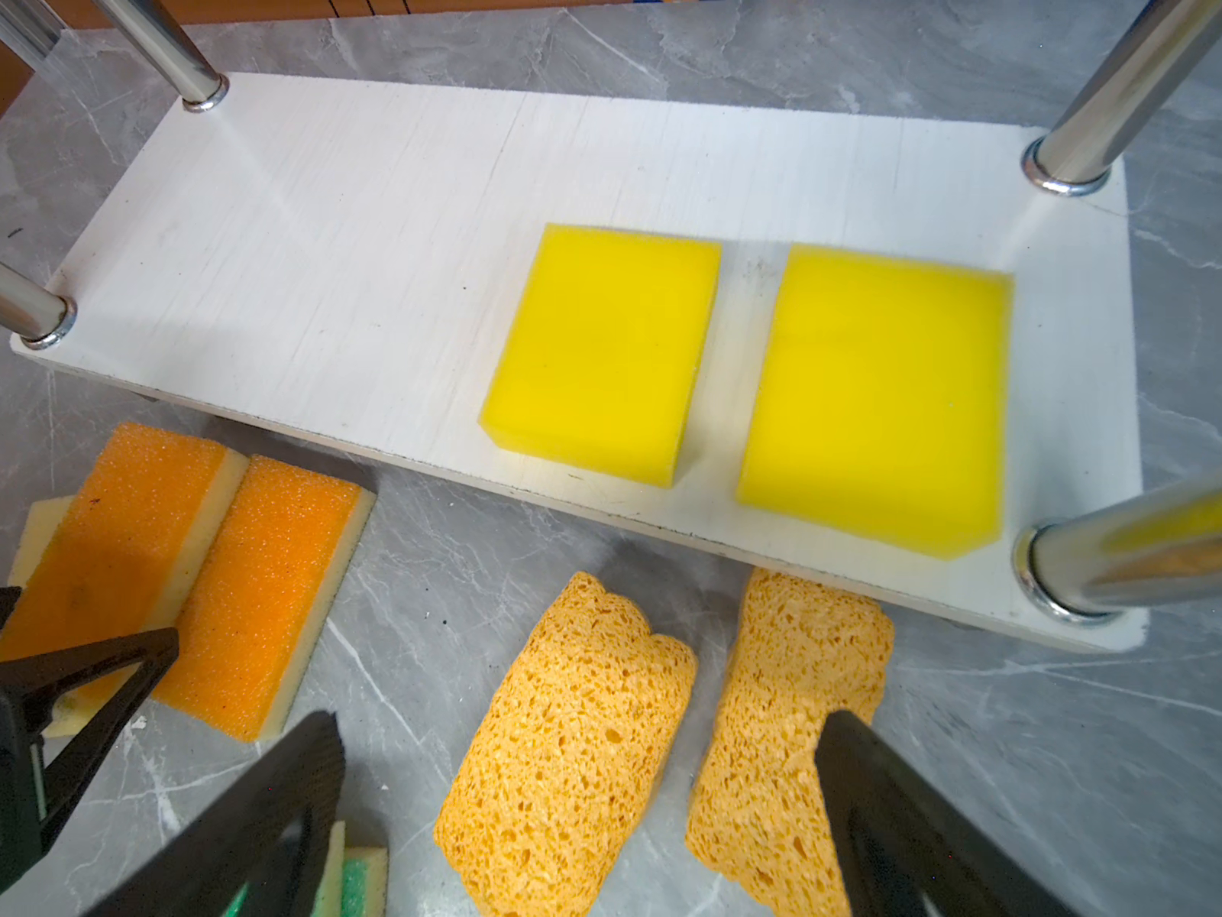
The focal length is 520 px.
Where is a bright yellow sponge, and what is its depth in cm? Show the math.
Position in the image: (875, 447)
Opposite edges: (864, 536), (909, 260)
Apparent size = sqrt((909 - 864)**2 + (536 - 260)**2) = 280 px
Actual size ~ 8.8 cm
Depth = focal length * actual size / apparent size = 520 * 8.8 / 280 = 16.3 cm
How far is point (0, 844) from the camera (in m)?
0.164
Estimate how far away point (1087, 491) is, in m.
0.168
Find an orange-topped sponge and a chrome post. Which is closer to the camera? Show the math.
Orange-topped sponge: at (254, 613), depth ~ 24.7 cm
Chrome post: at (1176, 30), depth ~ 15.9 cm
Comparison: 15.9 < 24.7
Closer to the camera: chrome post
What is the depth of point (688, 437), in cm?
19.5
